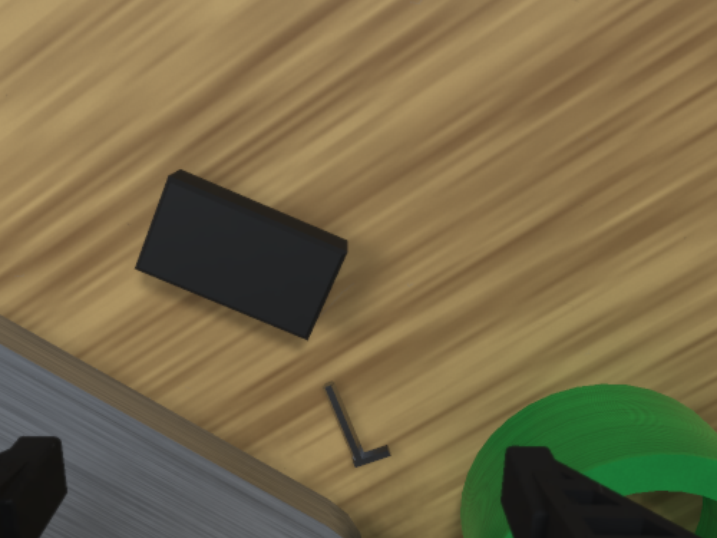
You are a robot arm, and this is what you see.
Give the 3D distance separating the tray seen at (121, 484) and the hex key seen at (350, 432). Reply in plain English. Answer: Taking depth into account, the tray seen at (121, 484) and the hex key seen at (350, 432) are 8.7 centimeters apart.
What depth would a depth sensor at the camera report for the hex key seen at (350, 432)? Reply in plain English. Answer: From where the picture was taken, the hex key seen at (350, 432) is about 24.8 centimeters away.
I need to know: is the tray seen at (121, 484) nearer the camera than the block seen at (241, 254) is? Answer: no
